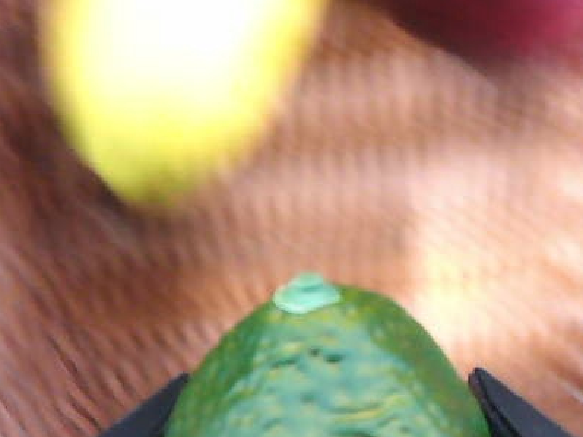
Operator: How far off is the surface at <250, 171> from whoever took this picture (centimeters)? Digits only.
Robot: 16.8
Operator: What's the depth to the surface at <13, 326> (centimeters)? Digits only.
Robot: 16.4
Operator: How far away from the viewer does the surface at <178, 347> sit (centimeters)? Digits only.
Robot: 17.4
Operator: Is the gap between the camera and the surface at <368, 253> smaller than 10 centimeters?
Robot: no
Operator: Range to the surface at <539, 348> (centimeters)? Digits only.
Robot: 17.6
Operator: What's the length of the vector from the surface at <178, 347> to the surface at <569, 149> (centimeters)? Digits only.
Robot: 11.2
